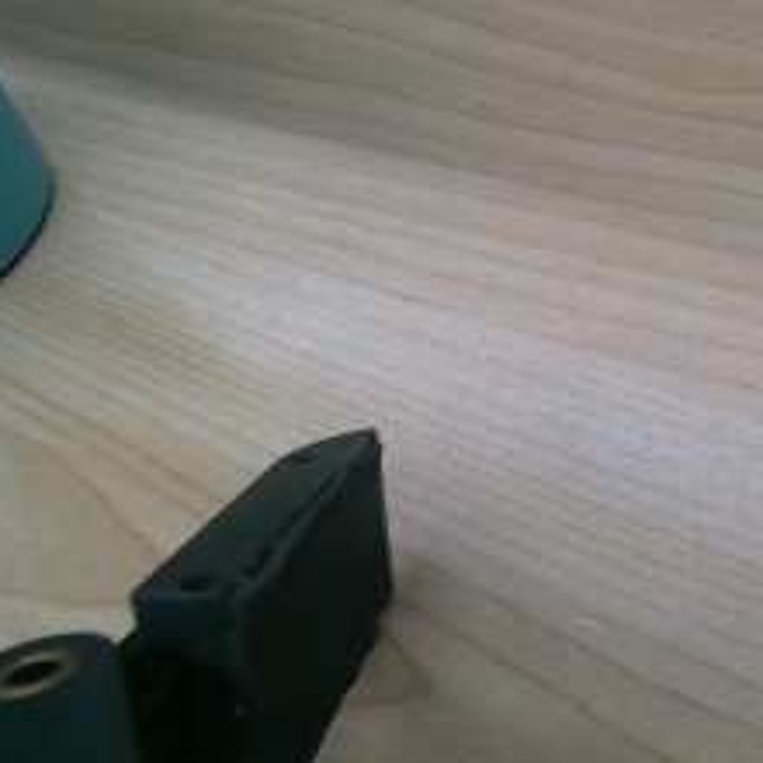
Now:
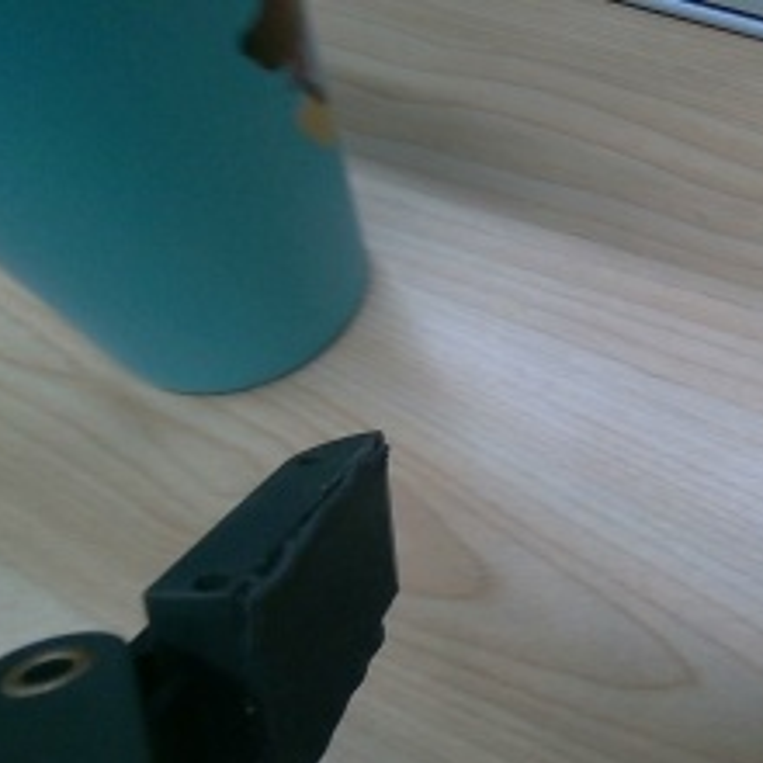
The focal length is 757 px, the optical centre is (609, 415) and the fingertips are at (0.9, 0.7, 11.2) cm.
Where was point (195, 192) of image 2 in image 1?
out of view
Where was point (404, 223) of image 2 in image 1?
[109, 136]
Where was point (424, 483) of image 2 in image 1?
[100, 454]
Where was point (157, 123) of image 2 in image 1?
out of view
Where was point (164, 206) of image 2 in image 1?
out of view
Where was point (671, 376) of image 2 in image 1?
[429, 298]
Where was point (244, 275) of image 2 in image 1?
out of view
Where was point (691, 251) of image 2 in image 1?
[469, 148]
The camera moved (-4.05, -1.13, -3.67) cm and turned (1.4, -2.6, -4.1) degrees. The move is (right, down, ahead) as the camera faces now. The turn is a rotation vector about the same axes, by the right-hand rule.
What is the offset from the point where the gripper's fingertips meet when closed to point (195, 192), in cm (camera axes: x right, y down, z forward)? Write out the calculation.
Match in image 1: out of view, so can't triangulate
Depth by eye ≈ 13.3 cm
Right of the camera = (x - centre x) * depth / focal length = (195 - 609) * 13.3 / 757 = -7.3 cm
Down from the camera = (y - centre y) * depth / focal length = (192 - 415) * 13.3 / 757 = -3.9 cm
From the fingertips = (right, down, depth) - fingertips = (-7.3, -3.9, 13.3) - (0.9, 0.7, 11.2) = (-8.2, -4.6, 2.1) cm
Would closing now pinch that exact spot? no
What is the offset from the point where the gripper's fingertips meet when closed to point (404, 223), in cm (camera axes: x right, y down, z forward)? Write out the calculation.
Match in image 1: (109, 136)
Lens distortion: small
With the camera's turn undone = (109, 136) rotated by (-1.4, 2.6, 4.1) degrees = (181, 132)
Shift in x = 181 - 404 = -223 px
Pixels from centre = 181 - 609 = -428 px
Depth = (focal length * move right - pixels from centre * move ahead) / shift = (757 * (-4.05) - (-428) * (-3.67)) / (-223) = (-3065.85 - 1570.76) / (-223) = -4636.61 / (-223) = 20.8 cm
Right of the camera = (x - centre x) * depth / focal length = (404 - 609) * 20.8 / 757 = -5.6 cm
Down from the camera = (y - centre y) * depth / focal length = (223 - 415) * 20.8 / 757 = -5.3 cm
From the fingertips = (right, down, depth) - fingertips = (-5.6, -5.3, 20.8) - (0.9, 0.7, 11.2) = (-6.5, -6.0, 9.6) cm
Would closing now pinch that exact spot? no
